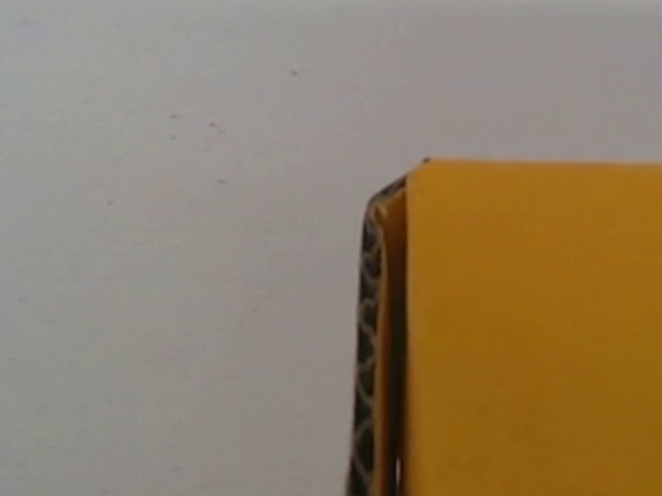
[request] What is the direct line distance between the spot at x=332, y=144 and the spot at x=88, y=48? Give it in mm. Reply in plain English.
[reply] A straight line from the spot at x=332, y=144 to the spot at x=88, y=48 would be 69 mm long.
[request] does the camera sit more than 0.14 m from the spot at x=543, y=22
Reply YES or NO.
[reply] YES.
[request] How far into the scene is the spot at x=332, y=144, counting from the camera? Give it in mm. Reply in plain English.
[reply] Seen from the camera, the spot at x=332, y=144 lies at a depth of 228 mm.
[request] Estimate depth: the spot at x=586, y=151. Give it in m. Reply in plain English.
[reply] The estimated depth of the spot at x=586, y=151 from the camera is 0.239 m.
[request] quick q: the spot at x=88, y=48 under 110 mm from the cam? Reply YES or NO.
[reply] NO.
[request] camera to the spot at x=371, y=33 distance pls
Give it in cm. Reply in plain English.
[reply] The camera sees the spot at x=371, y=33 at a depth of 24.4 cm.
